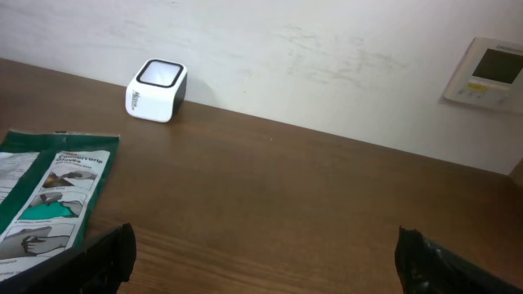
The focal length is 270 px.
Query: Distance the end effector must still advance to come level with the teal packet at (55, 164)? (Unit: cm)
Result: 22.0 centimeters
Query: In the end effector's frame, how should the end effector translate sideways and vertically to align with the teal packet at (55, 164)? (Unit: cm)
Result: 26.1 centimeters to the left, then 8.9 centimeters down
